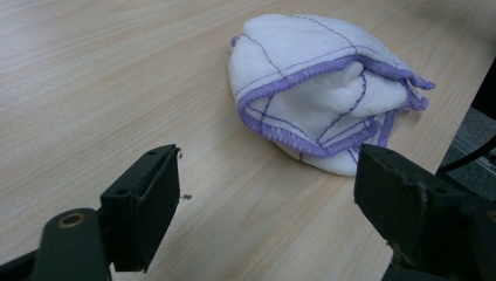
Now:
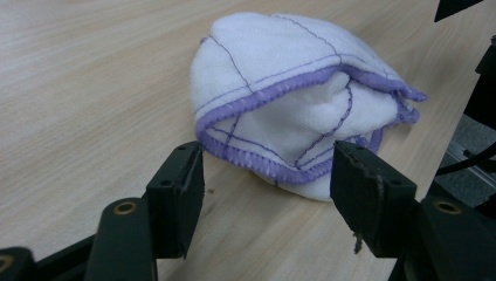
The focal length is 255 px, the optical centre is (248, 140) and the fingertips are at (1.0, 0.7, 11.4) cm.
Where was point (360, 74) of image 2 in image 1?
[373, 63]
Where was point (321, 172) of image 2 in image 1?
[339, 148]
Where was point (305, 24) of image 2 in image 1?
[324, 22]
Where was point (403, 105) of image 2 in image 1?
[412, 94]
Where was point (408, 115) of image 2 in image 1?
[418, 102]
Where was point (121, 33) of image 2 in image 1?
[161, 35]
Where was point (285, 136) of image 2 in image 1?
[309, 116]
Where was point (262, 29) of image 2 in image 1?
[287, 27]
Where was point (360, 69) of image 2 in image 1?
[373, 59]
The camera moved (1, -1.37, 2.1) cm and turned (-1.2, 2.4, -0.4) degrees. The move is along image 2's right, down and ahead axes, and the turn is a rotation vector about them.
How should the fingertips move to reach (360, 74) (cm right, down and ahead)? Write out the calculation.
Match in image 1: (373, 63)
Lens distortion: small
Without the rotation = (373, 63) rotated by (1.2, -2.4, 0.4) degrees = (361, 60)
Parallax in y = 60 - 74 = -14 px
Pixels from centre = 60 - 140 = -80 px
Depth = (focal length * move down - pixels from centre * move ahead) / parallax = (255 * (-1.37) - (-80) * 2.1) / (-14) = (-349.35 - (-168)) / (-14) = -181.35 / (-14) = 13.0 cm
Right of the camera = (x - centre x) * depth / focal length = (360 - 248) * 13.0 / 255 = 5.7 cm
Down from the camera = (y - centre y) * depth / focal length = (74 - 140) * 13.0 / 255 = -3.4 cm
From the fingertips = (right, down, depth) - fingertips = (5.7, -3.4, 13.0) - (1.0, 0.7, 11.4) = (4.7, -4.1, 1.6) cm
Would the fingertips close on that exact spot? no
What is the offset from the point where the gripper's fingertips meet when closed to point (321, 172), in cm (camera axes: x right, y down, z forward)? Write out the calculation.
Match in image 1: (339, 148)
Lens distortion: small
Without the rotation = (339, 148) rotated by (1.2, -2.4, 0.4) degrees = (327, 143)
Parallax in y = 143 - 172 = -29 px
Pixels from centre = 143 - 140 = 3 px
Depth = (focal length * move down - pixels from centre * move ahead) / parallax = (255 * (-1.37) - 3 * 2.1) / (-29) = (-349.35 - 6.3) / (-29) = -355.65 / (-29) = 12.3 cm
Right of the camera = (x - centre x) * depth / focal length = (321 - 248) * 12.3 / 255 = 3.5 cm
Down from the camera = (y - centre y) * depth / focal length = (172 - 140) * 12.3 / 255 = 1.5 cm
From the fingertips = (right, down, depth) - fingertips = (3.5, 1.5, 12.3) - (1.0, 0.7, 11.4) = (2.5, 0.8, 0.9) cm
Would the fingertips close on that exact spot? maybe
